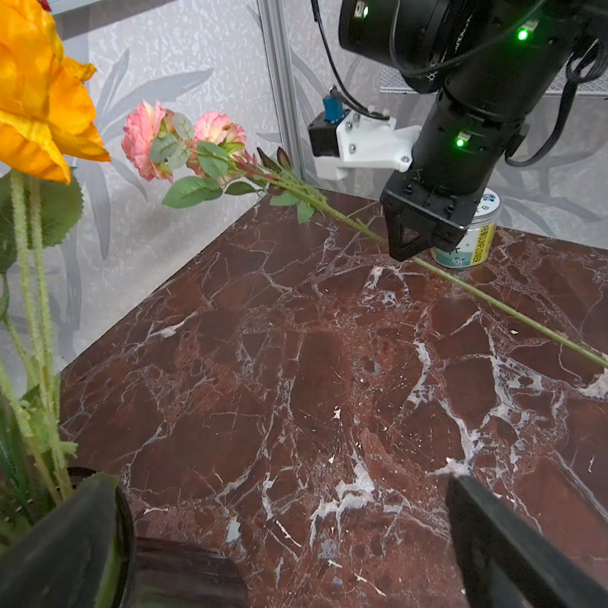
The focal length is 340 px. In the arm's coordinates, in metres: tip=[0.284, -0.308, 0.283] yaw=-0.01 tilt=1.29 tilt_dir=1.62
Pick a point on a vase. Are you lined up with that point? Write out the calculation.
Vase: pixel (186, 574)
Going straight down, the gripper lands: below the image
Gap right in the image ≈ -0.094 m
Gap up in the image ≈ 0.013 m
Image right, in the arm's axes = (cos(yaw), sin(yaw)) = (cos(-0.01), sin(-0.01)) = (1.000, -0.010)
Image up, in the arm's axes = (-sin(yaw), cos(yaw)) = (0.010, 1.000)
Move = gap right × image right + gap up × image up = -0.094 × (1.000, -0.010) + 0.013 × (0.010, 1.000) = (-0.094, 0.014) m
New position = tip + move = (0.284, -0.308) + (-0.094, 0.014) = (0.190, -0.294) m
Distance to move = √((-0.094)² + 0.014²) = 0.095 m
Lined up (within 0.02 m)? 0.095 ≥ 0.02, so no
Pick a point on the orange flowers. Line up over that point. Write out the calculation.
Orange flowers: pixel (6, 79)
Going straight down, the gripper lands: below the image
Gap right in the image ≈ -0.078 m
Gap up in the image ≈ 0.098 m
Image right, in the arm's axes = (cos(yaw), sin(yaw)) = (cos(-0.01), sin(-0.01)) = (1.000, -0.010)
Image up, in the arm's axes = (-sin(yaw), cos(yaw)) = (0.010, 1.000)
Move = gap right × image right + gap up × image up = -0.078 × (1.000, -0.010) + 0.098 × (0.010, 1.000) = (-0.077, 0.099) m
New position = tip + move = (0.284, -0.308) + (-0.077, 0.099) = (0.207, -0.209) m
Distance to move = √((-0.077)² + 0.099²) = 0.125 m
Lined up before the move (within 0.02 m)? 0.125 ≥ 0.02, so no
